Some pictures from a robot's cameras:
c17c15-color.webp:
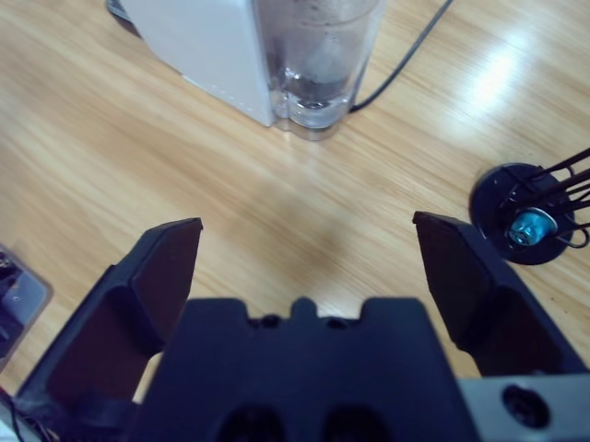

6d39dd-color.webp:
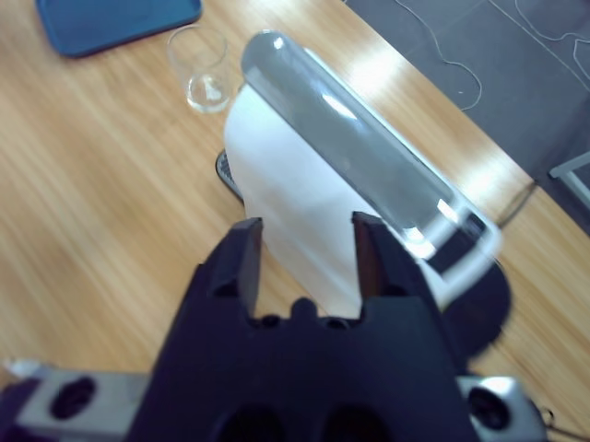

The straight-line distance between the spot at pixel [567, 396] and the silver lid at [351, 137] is 51.3 cm.
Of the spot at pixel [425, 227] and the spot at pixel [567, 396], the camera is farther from the spot at pixel [567, 396].
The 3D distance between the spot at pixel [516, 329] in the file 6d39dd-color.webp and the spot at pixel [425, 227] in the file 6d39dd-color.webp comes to 36.3 cm.
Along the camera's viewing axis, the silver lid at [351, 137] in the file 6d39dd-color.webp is 17.2 cm out.
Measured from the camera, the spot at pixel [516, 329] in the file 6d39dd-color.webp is 39.7 cm away.
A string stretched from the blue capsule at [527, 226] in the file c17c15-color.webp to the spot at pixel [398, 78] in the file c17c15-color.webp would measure 21.4 cm.
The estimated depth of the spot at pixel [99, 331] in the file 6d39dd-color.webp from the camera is 31.4 cm.
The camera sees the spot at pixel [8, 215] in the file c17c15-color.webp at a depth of 29.1 cm.
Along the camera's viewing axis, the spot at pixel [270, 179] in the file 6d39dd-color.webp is 19.4 cm out.
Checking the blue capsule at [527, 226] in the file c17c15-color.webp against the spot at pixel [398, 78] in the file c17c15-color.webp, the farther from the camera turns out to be the spot at pixel [398, 78] in the file c17c15-color.webp.
